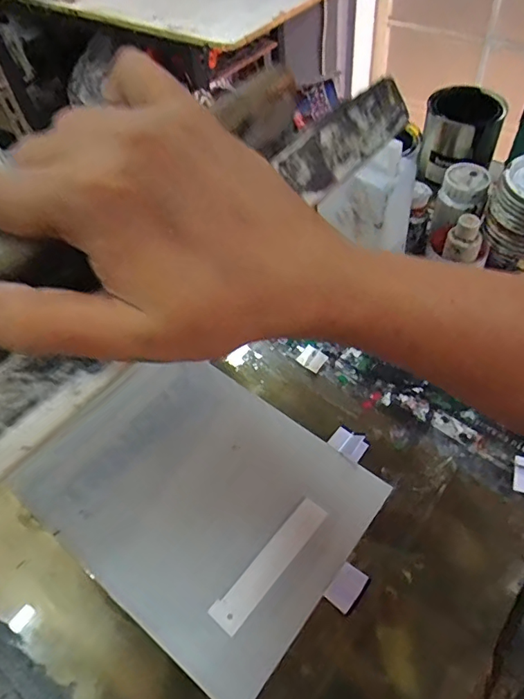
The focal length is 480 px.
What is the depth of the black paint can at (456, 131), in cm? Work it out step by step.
Edge pixels: (437, 89), (437, 188)
Actual size: about 14.6 cm
Apparent size = 188 - 89 = 99 px
Depth = focal length * actual size / apparent size = 480 * 14.6 / 99 = 70.8 cm
